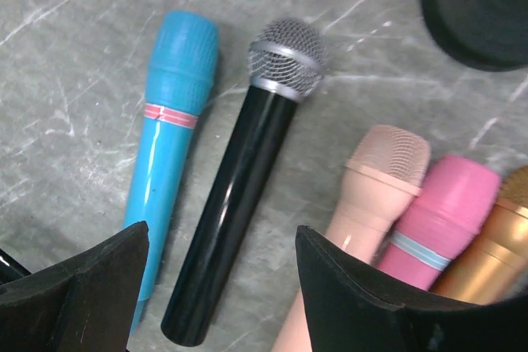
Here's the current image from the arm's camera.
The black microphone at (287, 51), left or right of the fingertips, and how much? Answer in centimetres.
3.7 centimeters right.
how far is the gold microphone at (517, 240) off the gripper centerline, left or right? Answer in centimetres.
17.9 centimeters right.
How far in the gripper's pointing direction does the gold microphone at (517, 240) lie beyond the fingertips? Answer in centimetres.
~2.8 centimeters.
